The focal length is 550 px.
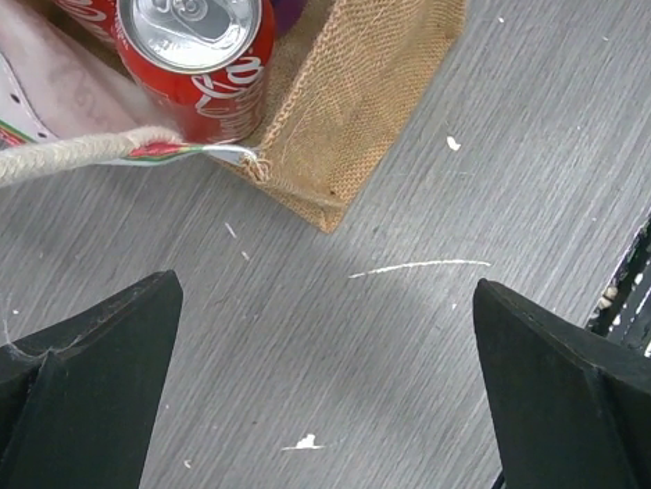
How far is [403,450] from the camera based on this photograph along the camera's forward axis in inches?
12.05

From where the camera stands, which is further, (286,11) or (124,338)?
(286,11)

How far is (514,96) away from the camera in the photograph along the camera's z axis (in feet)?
1.017

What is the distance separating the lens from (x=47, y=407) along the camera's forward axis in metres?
0.082

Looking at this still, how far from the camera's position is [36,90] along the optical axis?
216 millimetres

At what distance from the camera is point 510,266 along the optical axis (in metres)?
0.306

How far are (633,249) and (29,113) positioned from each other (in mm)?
308

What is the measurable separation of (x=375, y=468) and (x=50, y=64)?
26.2 centimetres

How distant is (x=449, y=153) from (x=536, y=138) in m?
0.051

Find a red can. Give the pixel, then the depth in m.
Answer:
(195, 28), 0.204 m

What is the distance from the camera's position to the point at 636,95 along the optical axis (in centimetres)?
30.5

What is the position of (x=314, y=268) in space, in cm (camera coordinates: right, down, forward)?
(-0.6, 1.4, 31.4)

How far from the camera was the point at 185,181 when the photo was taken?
0.321 m

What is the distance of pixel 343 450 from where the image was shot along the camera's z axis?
308mm

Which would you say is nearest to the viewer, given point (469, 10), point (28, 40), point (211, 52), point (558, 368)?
point (558, 368)

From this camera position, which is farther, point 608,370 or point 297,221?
point 297,221

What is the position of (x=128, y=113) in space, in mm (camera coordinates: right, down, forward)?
(-103, -69, 282)

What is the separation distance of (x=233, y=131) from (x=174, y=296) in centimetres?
14.4
